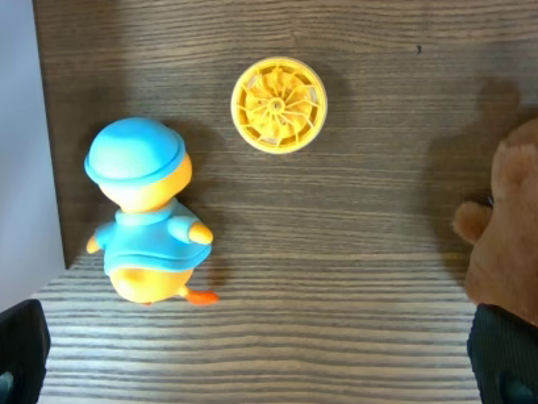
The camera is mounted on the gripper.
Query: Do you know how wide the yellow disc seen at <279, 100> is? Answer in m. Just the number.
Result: 0.050
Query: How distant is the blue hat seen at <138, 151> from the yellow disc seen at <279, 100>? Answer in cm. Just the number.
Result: 7.8
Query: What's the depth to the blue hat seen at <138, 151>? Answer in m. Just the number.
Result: 0.219
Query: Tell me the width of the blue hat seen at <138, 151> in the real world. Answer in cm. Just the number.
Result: 4.9
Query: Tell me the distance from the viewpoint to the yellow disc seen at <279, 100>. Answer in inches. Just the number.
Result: 8.9
